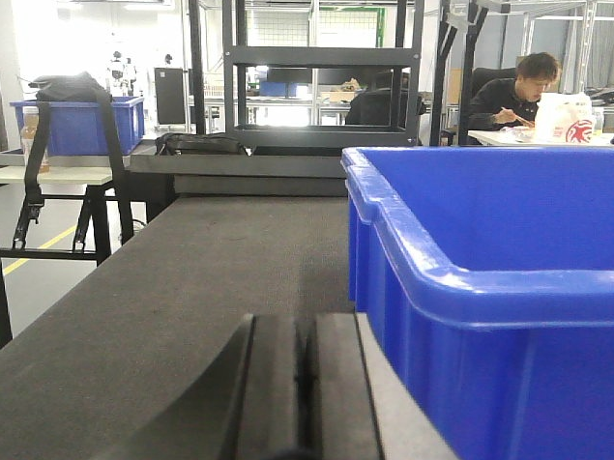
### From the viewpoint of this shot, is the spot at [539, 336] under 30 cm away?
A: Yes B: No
A: Yes

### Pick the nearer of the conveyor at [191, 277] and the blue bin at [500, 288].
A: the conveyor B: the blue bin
B: the blue bin

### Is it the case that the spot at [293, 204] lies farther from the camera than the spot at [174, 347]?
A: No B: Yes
B: Yes

